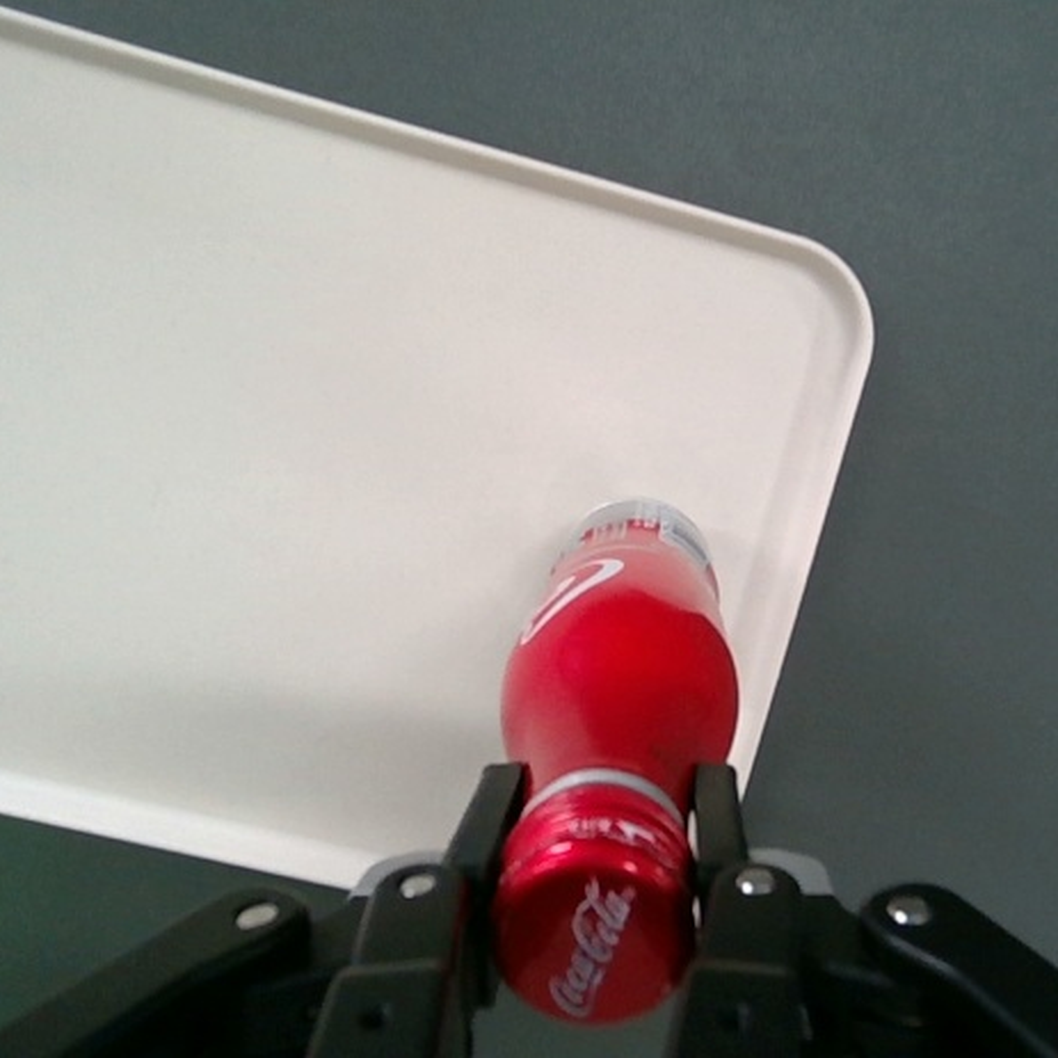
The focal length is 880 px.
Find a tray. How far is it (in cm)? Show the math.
Position in the image: (284, 373)
Edge pixels: (195, 854), (403, 127)
Span in the image = sqrt((403 - 195)**2 + (854 - 127)**2) = 756 px
Actual span ~ 25.6 cm
Distance from the camera = focal length * actual span / span in the image = 880 * 25.6 / 756 = 29.8 cm
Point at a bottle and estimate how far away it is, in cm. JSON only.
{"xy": [620, 698], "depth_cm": 15.5}
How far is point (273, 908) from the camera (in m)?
0.104
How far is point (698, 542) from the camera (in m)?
0.257
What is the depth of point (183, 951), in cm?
9.6
